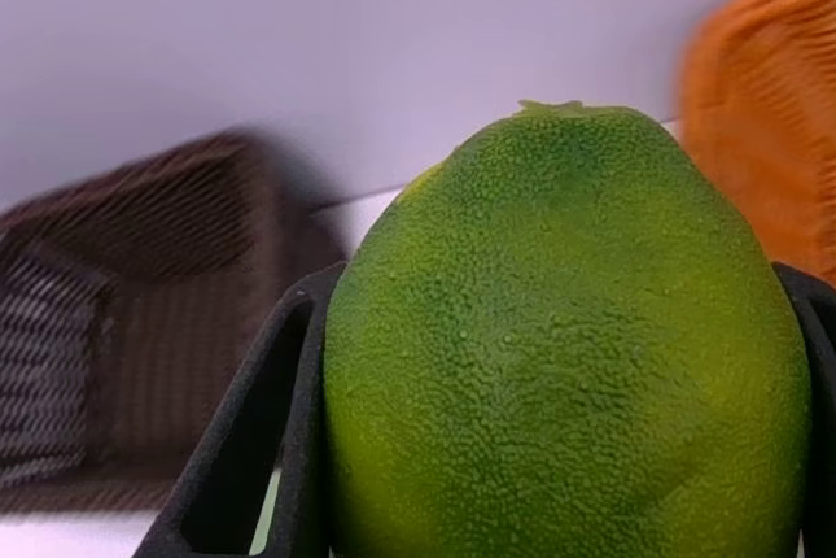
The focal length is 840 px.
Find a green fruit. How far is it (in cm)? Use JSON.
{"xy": [567, 387], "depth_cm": 8.4}
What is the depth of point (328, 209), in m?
0.546
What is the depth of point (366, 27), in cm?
36.4
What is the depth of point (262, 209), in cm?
43.0
